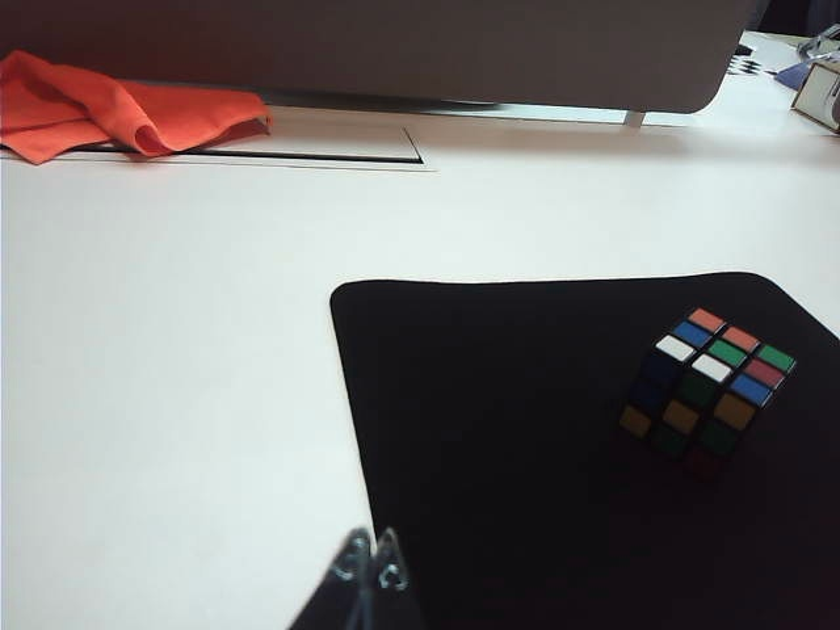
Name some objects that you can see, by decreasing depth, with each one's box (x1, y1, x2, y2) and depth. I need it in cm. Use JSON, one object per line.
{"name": "black monitor", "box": [0, 0, 755, 112], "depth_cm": 70.8}
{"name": "orange cloth", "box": [0, 51, 269, 164], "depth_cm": 53.6}
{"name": "black mouse pad", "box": [331, 273, 840, 630], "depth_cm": 31.3}
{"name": "rubik's cube", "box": [620, 308, 795, 478], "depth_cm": 29.8}

